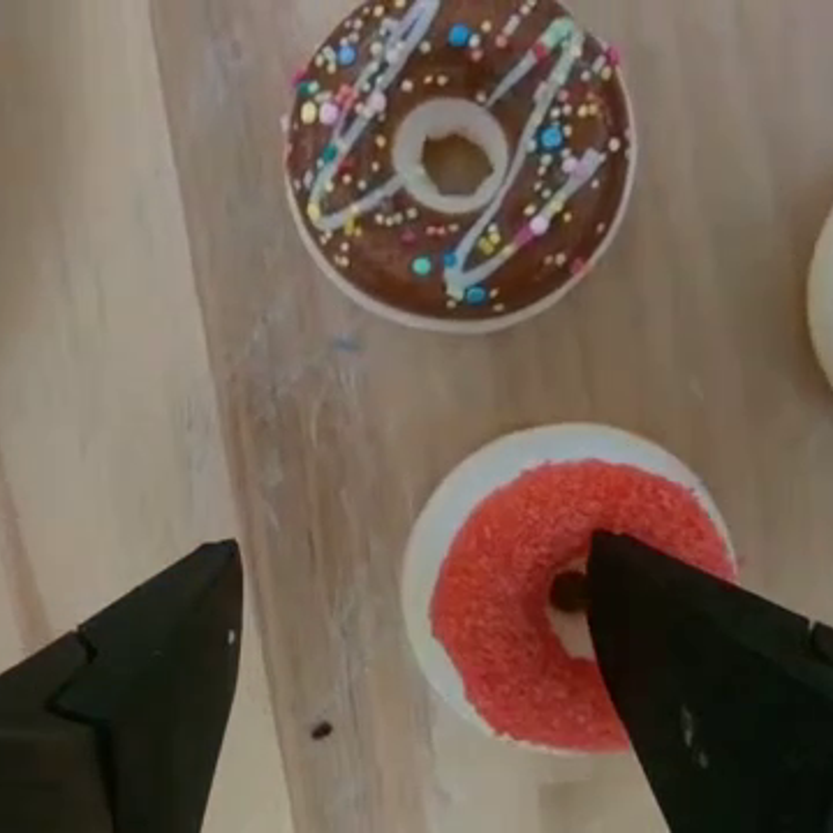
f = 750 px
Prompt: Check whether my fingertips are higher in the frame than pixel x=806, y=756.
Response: Yes.

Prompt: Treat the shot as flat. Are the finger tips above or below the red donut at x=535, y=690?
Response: The finger tips appear above the red donut at x=535, y=690 in the shot.

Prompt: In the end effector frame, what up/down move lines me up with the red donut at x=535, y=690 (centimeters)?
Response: Offset is 1.5 centimetres down.

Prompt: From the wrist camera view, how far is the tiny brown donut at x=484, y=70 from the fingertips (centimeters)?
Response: Approximately 6.7 centimetres.

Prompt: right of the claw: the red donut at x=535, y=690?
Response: yes

